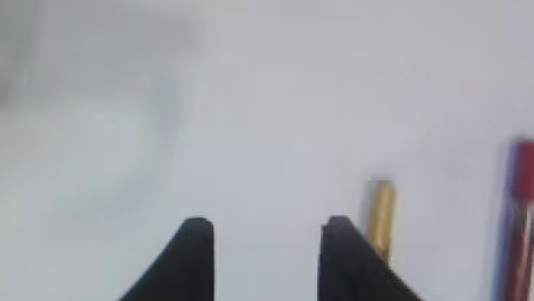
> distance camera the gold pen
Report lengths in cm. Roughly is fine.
30cm
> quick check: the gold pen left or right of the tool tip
right
